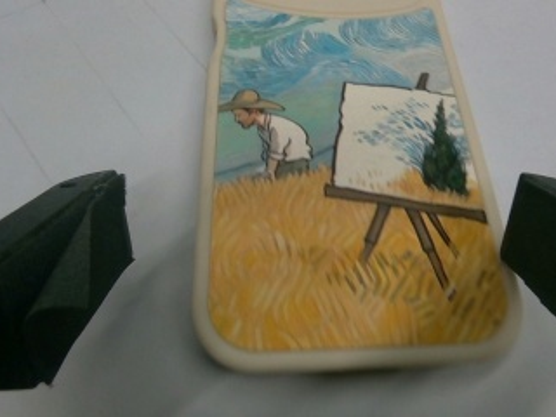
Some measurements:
For this image, is the phone case at (x=346, y=216) less than 0.2 metres away from the camera?
[A] Yes [B] No
Answer:
A
Looking at this photo, what's the depth of the point at (x=278, y=357)?
[A] 0.342 metres [B] 0.171 metres [C] 0.085 metres
Answer:
C
How far is the point at (x=18, y=381) from where the picture was taken?
[A] 0.031 metres [B] 0.059 metres
Answer:
B
The point at (x=193, y=365) and the point at (x=164, y=25): which is further from the camera?
[A] the point at (x=193, y=365) [B] the point at (x=164, y=25)
Answer:
B
is the point at (x=529, y=280) behind the point at (x=251, y=134) depth-wise
[A] Yes [B] No
Answer:
B
